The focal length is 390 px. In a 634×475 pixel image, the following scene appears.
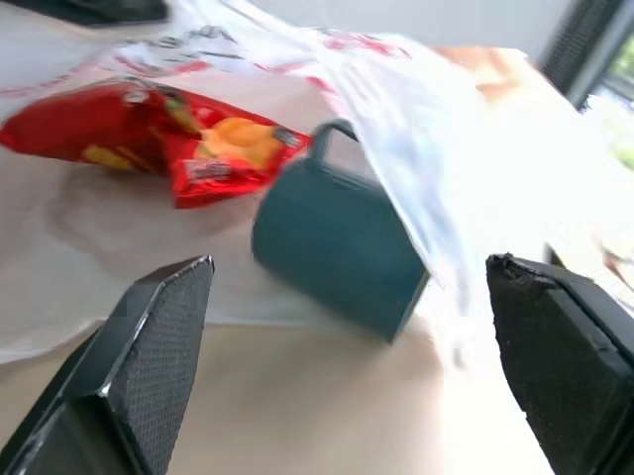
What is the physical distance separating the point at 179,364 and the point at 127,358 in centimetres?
2.1

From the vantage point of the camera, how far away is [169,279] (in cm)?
7.7

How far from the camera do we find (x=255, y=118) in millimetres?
224

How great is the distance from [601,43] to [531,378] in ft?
3.474

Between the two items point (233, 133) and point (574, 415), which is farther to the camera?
point (233, 133)

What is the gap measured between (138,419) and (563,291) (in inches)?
3.09

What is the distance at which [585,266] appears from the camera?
0.273 m

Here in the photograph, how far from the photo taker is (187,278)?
8.5 cm

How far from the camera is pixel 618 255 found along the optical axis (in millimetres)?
292

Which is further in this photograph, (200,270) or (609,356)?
(200,270)

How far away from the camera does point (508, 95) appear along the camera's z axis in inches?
14.90

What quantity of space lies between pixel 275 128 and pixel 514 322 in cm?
17.7

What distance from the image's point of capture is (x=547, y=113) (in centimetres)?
38.5

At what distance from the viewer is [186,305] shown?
8.4 centimetres

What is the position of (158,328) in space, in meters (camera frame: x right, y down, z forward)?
(-0.027, 0.016, 0.069)

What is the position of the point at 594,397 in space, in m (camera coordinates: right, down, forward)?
(0.045, 0.025, 0.061)

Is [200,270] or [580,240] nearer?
[200,270]

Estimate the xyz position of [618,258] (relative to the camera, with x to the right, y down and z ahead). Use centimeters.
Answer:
(23.0, 1.6, 28.9)

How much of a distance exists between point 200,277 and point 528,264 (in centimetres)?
7.5

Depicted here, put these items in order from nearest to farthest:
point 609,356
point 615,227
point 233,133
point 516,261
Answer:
point 609,356 → point 516,261 → point 233,133 → point 615,227

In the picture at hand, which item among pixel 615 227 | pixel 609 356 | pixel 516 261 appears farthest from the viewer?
pixel 615 227

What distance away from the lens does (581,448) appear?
0.064m

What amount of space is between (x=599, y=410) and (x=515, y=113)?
0.369 metres
